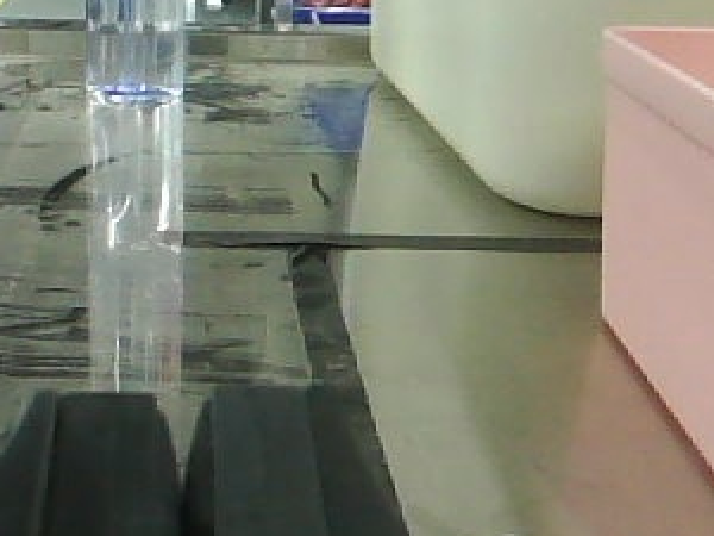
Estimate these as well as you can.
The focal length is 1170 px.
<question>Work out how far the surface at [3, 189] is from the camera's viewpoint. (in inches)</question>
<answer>20</answer>
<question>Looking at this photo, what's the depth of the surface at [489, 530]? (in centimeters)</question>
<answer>30</answer>
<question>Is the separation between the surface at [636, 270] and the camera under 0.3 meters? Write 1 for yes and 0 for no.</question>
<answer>0</answer>
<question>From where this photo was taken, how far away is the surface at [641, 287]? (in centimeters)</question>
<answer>39</answer>
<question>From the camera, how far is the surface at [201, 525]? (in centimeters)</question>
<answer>9</answer>
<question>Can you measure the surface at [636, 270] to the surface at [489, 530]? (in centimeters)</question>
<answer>12</answer>
